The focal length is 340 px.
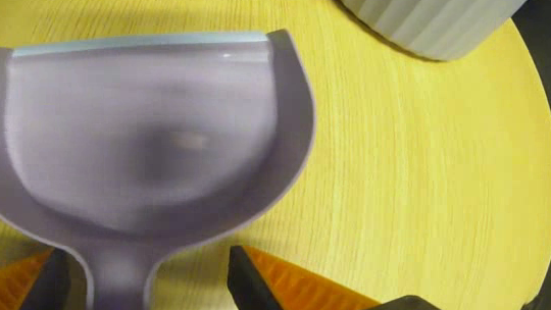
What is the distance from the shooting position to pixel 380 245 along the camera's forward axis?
19.1 cm

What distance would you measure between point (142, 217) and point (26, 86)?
11.6 cm

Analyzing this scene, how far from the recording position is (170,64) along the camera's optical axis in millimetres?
177

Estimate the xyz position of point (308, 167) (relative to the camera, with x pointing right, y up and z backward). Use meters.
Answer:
(0.020, -0.009, -0.192)

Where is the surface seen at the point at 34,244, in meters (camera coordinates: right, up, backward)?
(-0.122, -0.061, -0.135)

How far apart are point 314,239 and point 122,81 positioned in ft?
0.497

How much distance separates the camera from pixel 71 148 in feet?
0.498

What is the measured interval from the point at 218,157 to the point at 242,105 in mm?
37

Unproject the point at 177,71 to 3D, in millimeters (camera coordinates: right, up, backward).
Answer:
(-56, 55, -178)

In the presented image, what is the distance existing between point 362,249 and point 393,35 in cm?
17.3

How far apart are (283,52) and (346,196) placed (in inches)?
4.01

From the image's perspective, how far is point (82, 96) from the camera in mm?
159

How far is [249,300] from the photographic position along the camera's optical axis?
0.124 metres

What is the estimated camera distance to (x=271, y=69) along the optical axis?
0.640ft

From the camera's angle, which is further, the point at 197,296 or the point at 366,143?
the point at 366,143

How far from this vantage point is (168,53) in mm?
174

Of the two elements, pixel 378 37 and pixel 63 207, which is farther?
pixel 378 37

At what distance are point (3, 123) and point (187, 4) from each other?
161 mm

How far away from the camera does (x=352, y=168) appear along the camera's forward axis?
0.200 m

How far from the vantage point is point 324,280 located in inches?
5.01

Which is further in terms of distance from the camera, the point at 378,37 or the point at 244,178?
the point at 378,37
